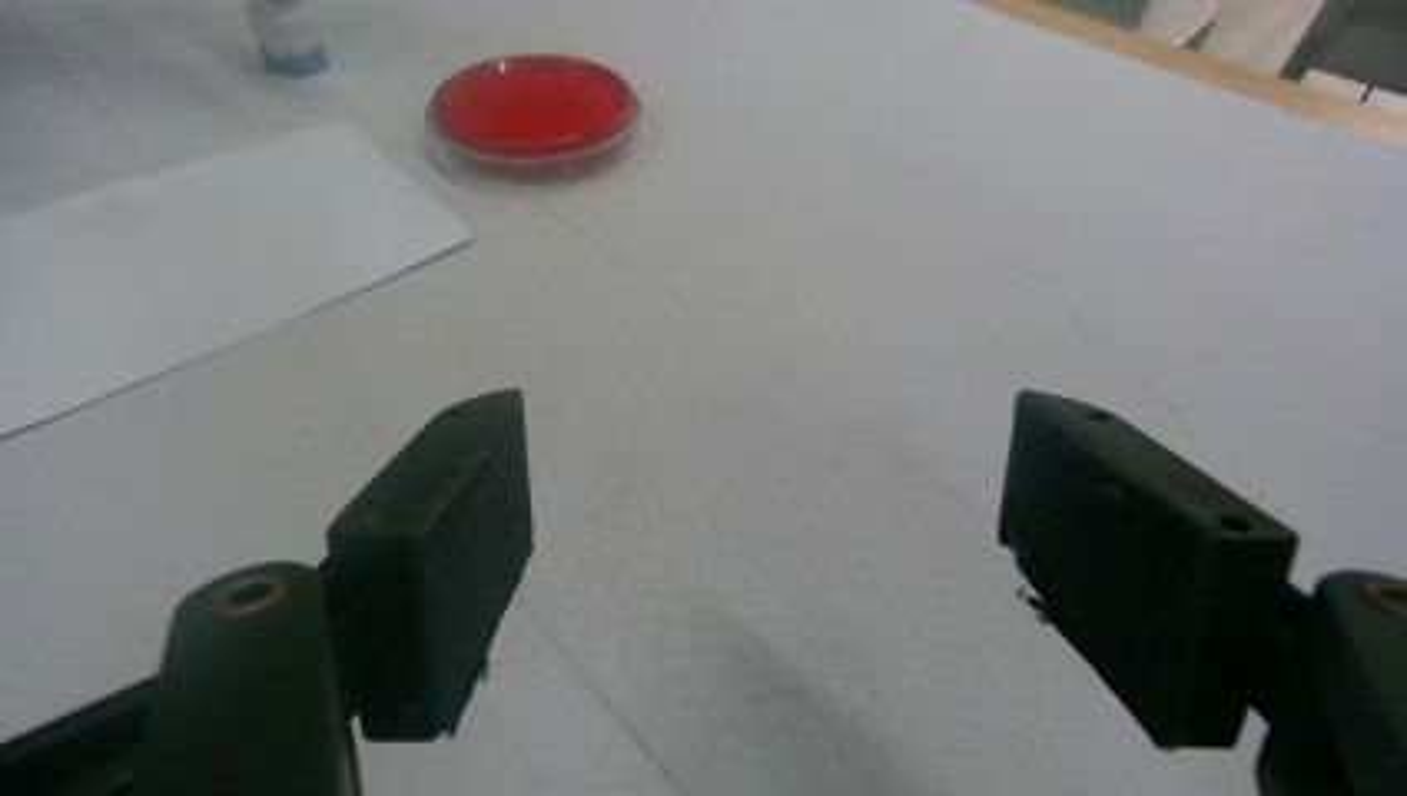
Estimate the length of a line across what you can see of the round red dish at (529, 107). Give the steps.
Real size ≈ 7.6 cm
Edges: (429, 107), (635, 107)
Size in pixels = 635 - 429 = 206 px
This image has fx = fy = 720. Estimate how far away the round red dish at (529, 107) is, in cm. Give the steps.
Depth = focal length · real size / size in pixels = 720 · 7.6 / 206 = 26.6 cm
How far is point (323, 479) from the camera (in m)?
0.170
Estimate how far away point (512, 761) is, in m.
0.130
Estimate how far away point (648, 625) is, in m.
0.148
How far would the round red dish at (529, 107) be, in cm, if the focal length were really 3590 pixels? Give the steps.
Depth = focal length · real size / size in pixels = 3590 · 7.6 / 206 = 132.4 cm
